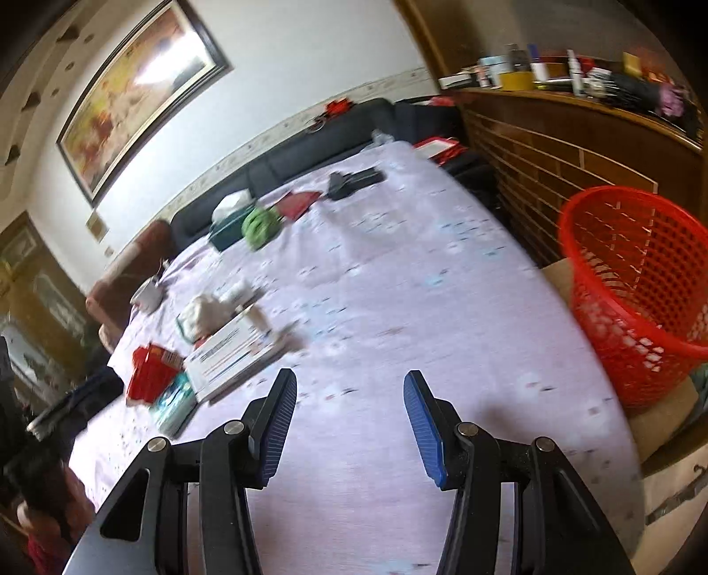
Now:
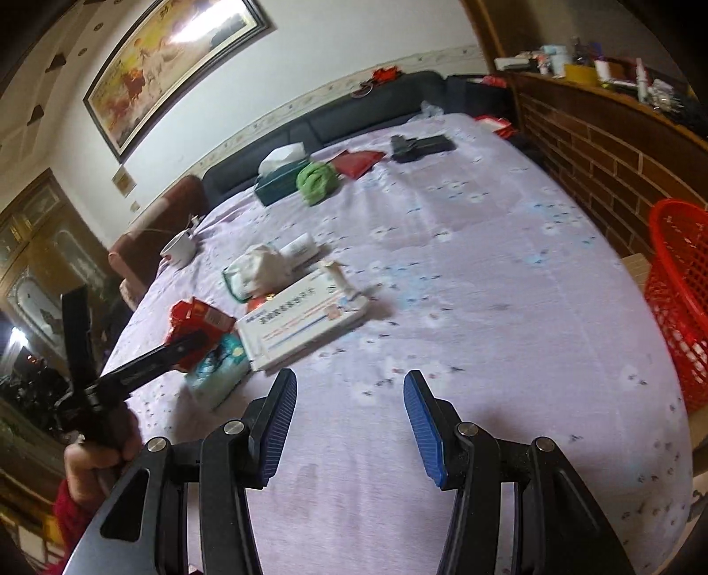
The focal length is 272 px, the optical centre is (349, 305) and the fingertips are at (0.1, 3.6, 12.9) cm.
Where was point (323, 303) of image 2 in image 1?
[246, 342]
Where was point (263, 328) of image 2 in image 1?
[203, 365]
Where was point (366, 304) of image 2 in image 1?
[280, 339]
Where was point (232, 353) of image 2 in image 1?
[183, 387]
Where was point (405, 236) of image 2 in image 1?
[323, 273]
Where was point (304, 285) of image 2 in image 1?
[231, 327]
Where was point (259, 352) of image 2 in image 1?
[202, 386]
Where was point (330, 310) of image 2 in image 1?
[252, 347]
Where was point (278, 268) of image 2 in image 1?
[216, 313]
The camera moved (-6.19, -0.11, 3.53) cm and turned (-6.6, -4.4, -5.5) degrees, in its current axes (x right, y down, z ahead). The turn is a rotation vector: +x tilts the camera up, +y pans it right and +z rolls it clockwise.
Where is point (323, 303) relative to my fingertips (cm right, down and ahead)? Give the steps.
Same point in image 1: (246, 342)
Lens distortion: too large to triangulate
Depth by eye: about 23.2 cm
Right of the camera = (x - centre x) * depth / focal length = (323 - 349) * 23.2 / 272 = -2.2 cm
Down from the camera = (y - centre y) * depth / focal length = (303 - 305) * 23.2 / 272 = -0.2 cm
Offset = (right, down, depth) - fingertips = (-2.2, -0.2, 23.2) - (0.1, 3.6, 12.9) = (-2.3, -3.8, 10.3) cm
Is that point where the fingertips would close? no
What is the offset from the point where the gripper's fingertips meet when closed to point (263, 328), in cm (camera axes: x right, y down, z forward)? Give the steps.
Same point in image 1: (203, 365)
Lens distortion: too large to triangulate
Depth by eye: about 23.7 cm
Right of the camera: about -7.7 cm
Down from the camera: about 2.1 cm
Offset = (right, down, depth) - fingertips = (-7.7, 2.1, 23.7) - (0.1, 3.6, 12.9) = (-7.8, -1.5, 10.8) cm
Is that point where the fingertips would close? no
